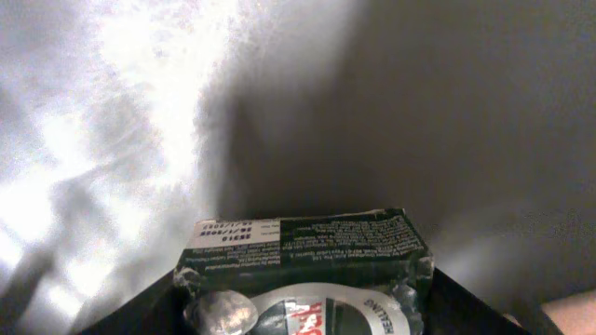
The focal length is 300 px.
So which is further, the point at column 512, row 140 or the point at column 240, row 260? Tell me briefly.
It would be the point at column 512, row 140.
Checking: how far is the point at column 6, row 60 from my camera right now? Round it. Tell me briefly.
Somewhere near 8 cm.
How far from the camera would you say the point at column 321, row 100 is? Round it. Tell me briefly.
The depth is 9 cm.
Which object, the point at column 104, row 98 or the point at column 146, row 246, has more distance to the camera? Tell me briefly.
Farther: the point at column 146, row 246
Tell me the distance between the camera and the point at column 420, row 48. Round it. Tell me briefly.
I'd estimate 8 cm.
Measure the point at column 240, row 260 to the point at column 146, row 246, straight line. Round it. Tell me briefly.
Estimated: 5 cm.
